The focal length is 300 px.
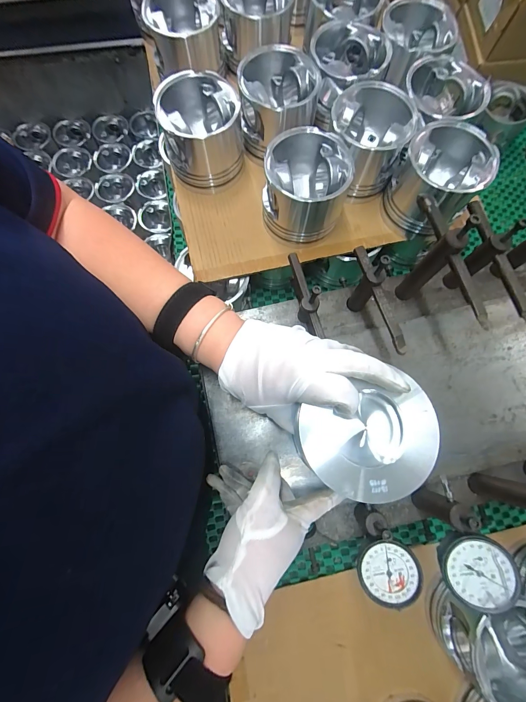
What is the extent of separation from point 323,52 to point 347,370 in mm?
528

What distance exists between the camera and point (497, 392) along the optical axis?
34.8 cm

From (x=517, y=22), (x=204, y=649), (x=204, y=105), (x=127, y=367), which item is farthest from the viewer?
(x=517, y=22)

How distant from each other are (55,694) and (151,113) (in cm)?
129.6

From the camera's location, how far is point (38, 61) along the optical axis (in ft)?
2.786

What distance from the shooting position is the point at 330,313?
1.267 ft

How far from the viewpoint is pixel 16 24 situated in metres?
0.857

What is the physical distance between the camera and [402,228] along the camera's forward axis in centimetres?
45.8

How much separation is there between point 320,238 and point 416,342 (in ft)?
0.663

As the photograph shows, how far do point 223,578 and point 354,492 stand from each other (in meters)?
0.118

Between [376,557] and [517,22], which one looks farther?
[517,22]

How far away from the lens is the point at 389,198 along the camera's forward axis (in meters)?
0.458

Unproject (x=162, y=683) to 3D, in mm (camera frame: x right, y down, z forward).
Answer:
(-67, 221, 200)

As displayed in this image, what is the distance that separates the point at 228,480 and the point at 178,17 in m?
0.690

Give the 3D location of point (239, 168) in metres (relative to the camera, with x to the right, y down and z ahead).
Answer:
(-0.036, -0.287, 0.472)

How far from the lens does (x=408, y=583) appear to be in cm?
27.4

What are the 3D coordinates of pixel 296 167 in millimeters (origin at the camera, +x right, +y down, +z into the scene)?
(47, -262, 429)

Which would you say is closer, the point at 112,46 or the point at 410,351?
the point at 410,351

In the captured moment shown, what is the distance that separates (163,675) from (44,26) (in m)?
1.434

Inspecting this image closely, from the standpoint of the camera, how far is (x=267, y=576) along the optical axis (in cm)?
23.8

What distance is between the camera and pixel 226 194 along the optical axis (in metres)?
0.480

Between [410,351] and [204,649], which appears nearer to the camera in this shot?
[204,649]

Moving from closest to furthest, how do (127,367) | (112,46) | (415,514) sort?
(127,367) → (415,514) → (112,46)
